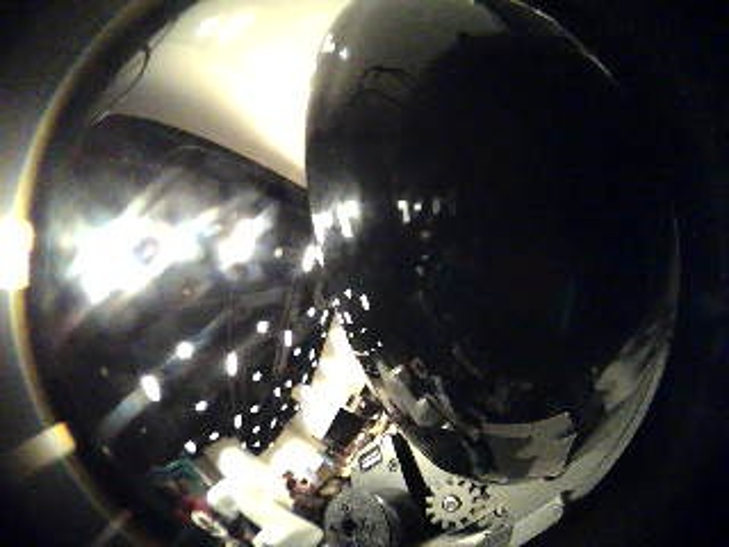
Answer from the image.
What's the depth to point [206, 263]?
A: 1.38 metres
B: 2.08 metres
B
5 metres: is point [265, 343] farther than that from the camera?
A: No
B: Yes
A
Is point [256, 274] or point [267, 306] the nearer one?
A: point [256, 274]
B: point [267, 306]
A
Is point [244, 336] at a shallower depth than point [228, 361]?
A: Yes
B: No
B
Quick one: depth of point [254, 267]?
A: 2.96 metres
B: 0.82 metres
C: 1.55 metres
A
How far off is point [228, 361] from point [265, 343]?
A: 1.18 metres
B: 0.55 metres
C: 0.25 metres
D: 2.54 metres
A
how far point [256, 274] from point [206, 263]
A: 1.47 metres
B: 1.04 metres
B
